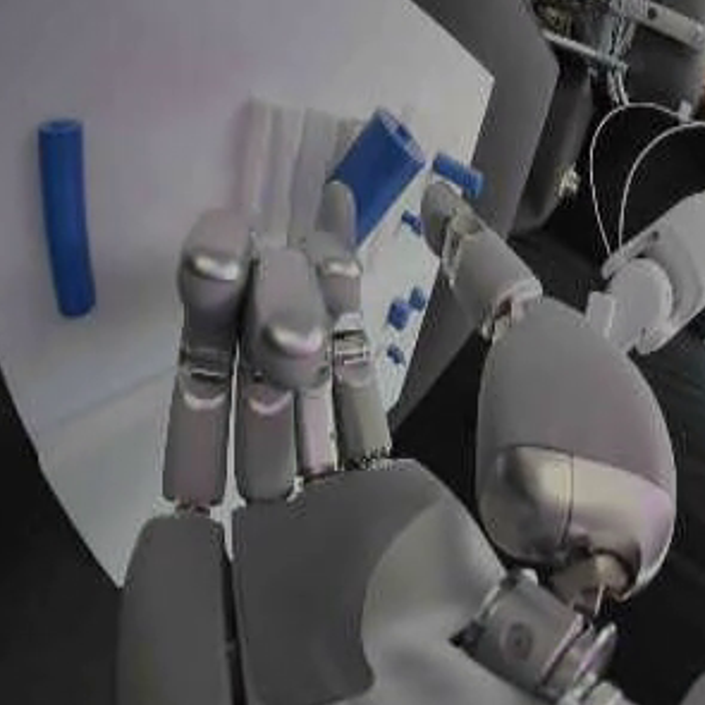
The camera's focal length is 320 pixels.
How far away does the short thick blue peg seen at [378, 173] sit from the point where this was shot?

139 mm

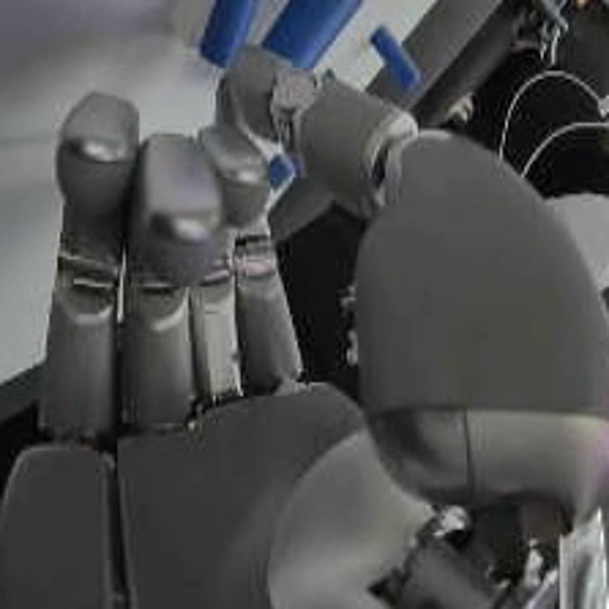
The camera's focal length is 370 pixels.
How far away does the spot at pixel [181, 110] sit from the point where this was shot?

157 mm

